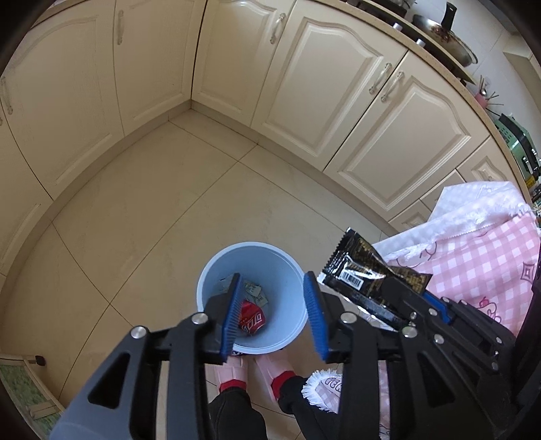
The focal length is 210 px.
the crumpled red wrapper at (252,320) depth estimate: 22 inches
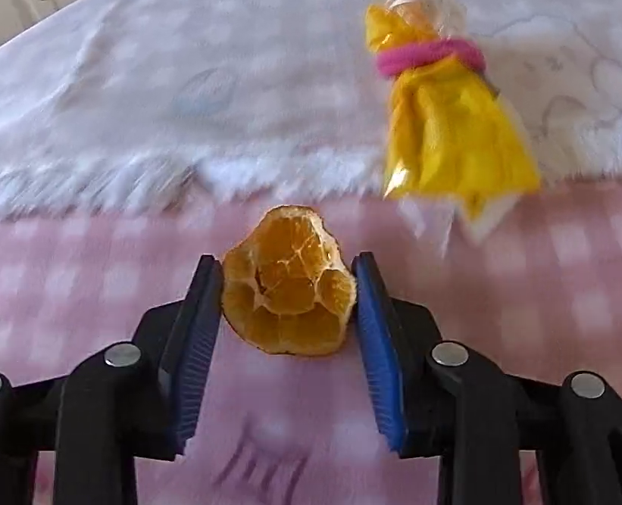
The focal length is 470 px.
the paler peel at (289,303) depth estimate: 5 inches
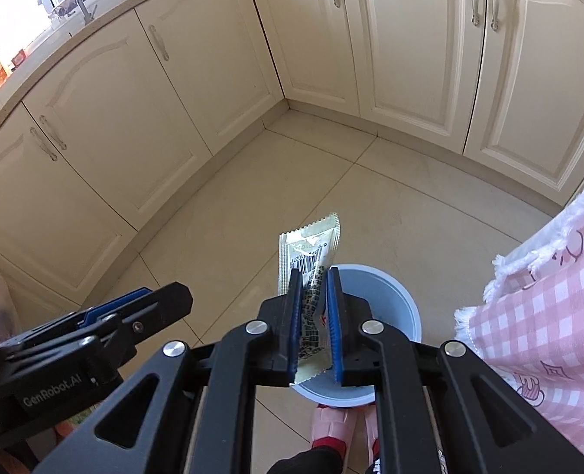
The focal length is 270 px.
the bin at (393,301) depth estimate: 18 inches
